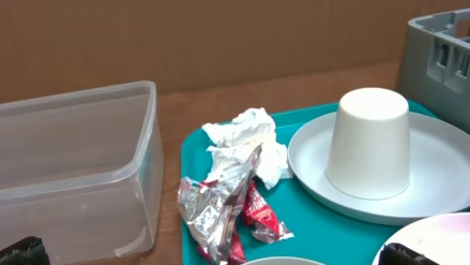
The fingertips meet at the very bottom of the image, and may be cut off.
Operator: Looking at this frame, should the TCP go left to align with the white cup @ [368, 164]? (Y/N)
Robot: N
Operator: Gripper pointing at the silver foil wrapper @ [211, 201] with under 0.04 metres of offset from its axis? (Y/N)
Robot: N
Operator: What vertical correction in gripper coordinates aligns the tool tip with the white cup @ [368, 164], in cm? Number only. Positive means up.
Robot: -8.7
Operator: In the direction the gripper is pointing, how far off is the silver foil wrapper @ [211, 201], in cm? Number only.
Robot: 16.6
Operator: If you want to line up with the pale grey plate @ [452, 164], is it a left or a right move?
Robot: right
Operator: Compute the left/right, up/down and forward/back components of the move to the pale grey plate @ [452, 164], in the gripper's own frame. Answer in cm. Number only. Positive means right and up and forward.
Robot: 24.0, -10.9, 22.8
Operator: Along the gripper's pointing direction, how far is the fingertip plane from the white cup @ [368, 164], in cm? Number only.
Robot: 19.2
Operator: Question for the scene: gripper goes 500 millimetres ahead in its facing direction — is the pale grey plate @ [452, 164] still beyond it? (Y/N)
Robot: N
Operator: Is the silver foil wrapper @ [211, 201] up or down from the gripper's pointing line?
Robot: down
